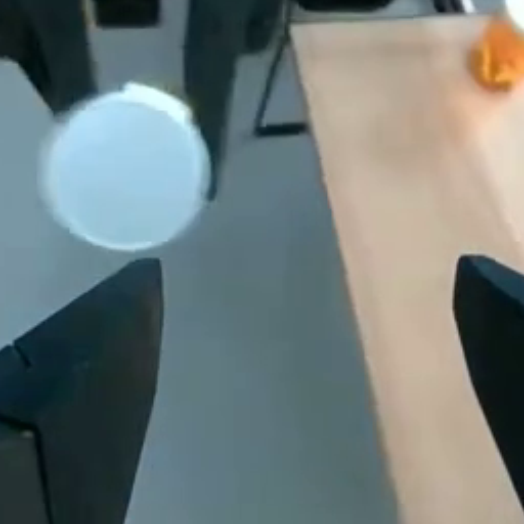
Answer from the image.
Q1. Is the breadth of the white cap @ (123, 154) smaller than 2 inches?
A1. Yes.

